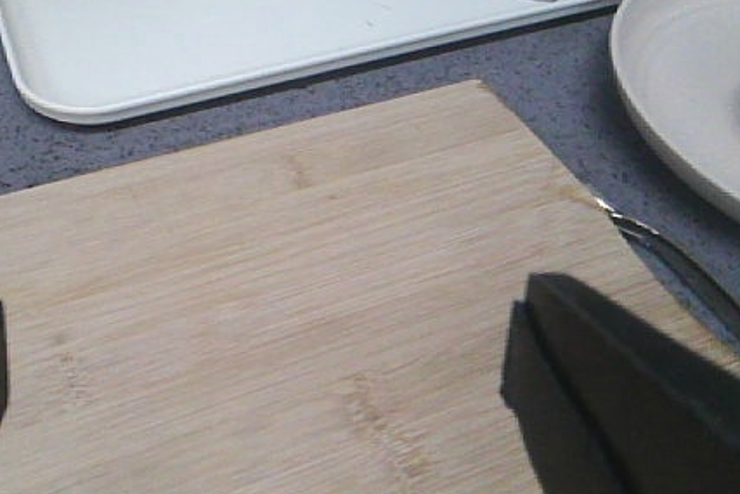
how far left-right is the plate at column 697, row 32 relative to the hand
Answer in centimetres. Digits only. Count left as positive. -> -21.6
How far away from the viewer does the plate at column 697, row 32 sit, in centimetres? Digits only. -> 41.5
